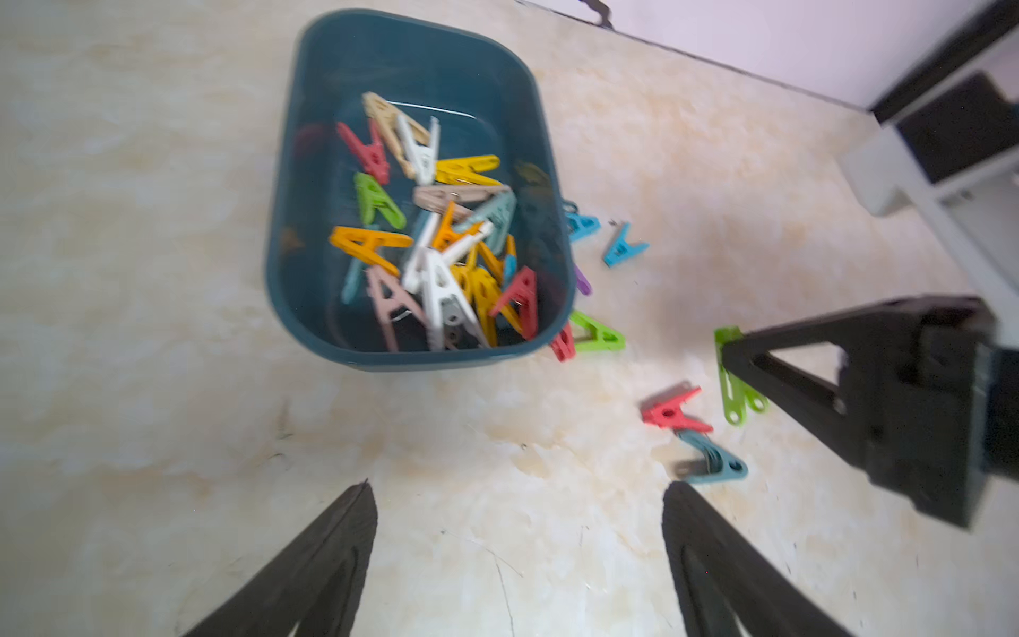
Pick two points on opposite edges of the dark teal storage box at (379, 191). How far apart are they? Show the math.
Real size ~ 16.2 cm
Opposite edges: (277, 178), (563, 216)
Size in the image = sqrt((563 - 277)**2 + (216 - 178)**2) = 289 px
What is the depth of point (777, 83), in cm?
57.0
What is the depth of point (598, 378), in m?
0.27
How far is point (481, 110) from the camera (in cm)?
31.7
